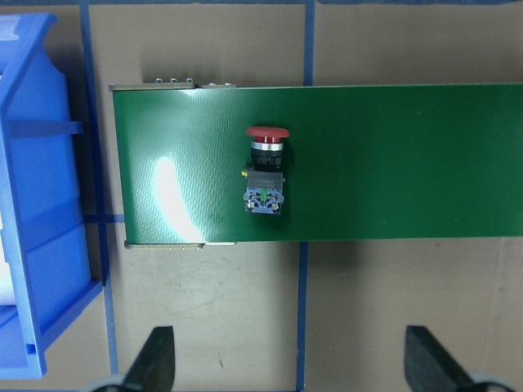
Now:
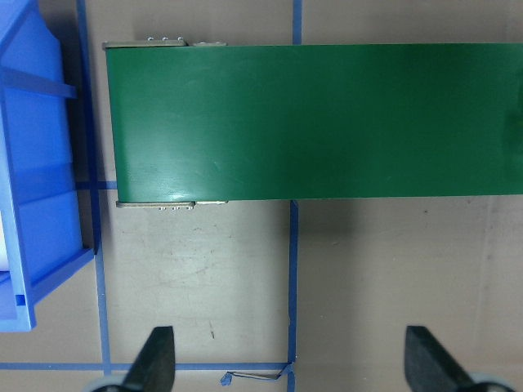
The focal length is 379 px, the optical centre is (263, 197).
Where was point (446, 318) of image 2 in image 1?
[455, 349]
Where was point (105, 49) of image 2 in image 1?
[112, 91]
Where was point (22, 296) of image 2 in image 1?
[32, 346]
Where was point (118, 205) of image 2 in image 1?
[126, 245]
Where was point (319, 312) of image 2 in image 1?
[327, 343]
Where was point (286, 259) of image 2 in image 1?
[295, 291]
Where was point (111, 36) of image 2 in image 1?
[117, 69]
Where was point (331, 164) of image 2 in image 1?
[342, 206]
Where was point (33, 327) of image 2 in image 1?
[44, 373]
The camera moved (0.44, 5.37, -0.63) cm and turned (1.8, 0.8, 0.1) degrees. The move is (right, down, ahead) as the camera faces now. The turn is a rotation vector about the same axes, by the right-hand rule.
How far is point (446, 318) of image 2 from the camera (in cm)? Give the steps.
In image 1: (455, 349)
Lens distortion: small
Without the rotation = (455, 349) rotated by (-1.8, -0.8, -0.1) degrees = (451, 362)
Parallax in y = 362 - 318 = 44 px
Pixels from centre = 362 - 197 = 165 px
Depth = (focal length * move down - pixels from centre * move ahead) / parallax = (379 * 5.37 - 165 * (-0.63)) / 44 = (2035.23 - (-103.95)) / 44 = 2139.18 / 44 = 48.6 cm
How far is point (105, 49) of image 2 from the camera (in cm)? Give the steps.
In image 1: (112, 91)
Lens distortion: small
Without the rotation = (112, 91) rotated by (-1.8, -0.8, -0.1) degrees = (107, 103)
Parallax in y = 103 - 49 = 54 px
Pixels from centre = 103 - 197 = -94 px
Depth = (focal length * move down - pixels from centre * move ahead) / parallax = (379 * 5.37 - (-94) * (-0.63)) / 54 = (2035.23 - 59.22) / 54 = 1976.01 / 54 = 36.6 cm
